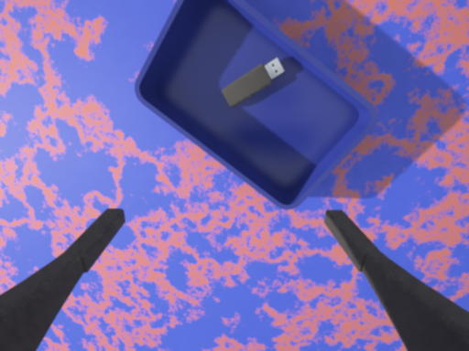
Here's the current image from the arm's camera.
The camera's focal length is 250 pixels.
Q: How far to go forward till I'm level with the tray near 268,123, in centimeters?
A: 10.4
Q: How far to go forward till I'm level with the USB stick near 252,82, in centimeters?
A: 9.9
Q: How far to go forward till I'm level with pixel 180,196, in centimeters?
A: 12.0
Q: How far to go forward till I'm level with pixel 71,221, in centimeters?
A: 14.4
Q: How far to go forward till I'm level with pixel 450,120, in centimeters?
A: 7.9
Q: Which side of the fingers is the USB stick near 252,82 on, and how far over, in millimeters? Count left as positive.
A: -22
